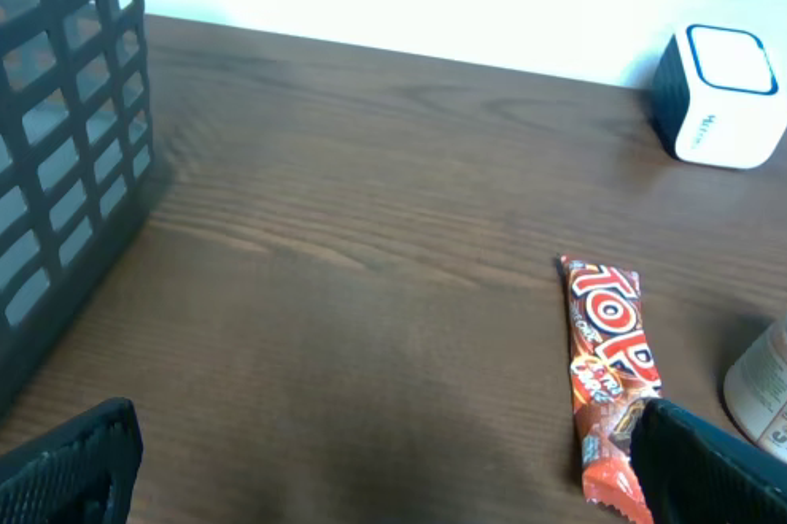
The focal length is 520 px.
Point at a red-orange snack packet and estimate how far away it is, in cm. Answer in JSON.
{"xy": [612, 372], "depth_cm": 26.9}
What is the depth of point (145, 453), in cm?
22.7
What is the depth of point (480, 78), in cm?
54.5
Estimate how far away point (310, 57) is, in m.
0.544
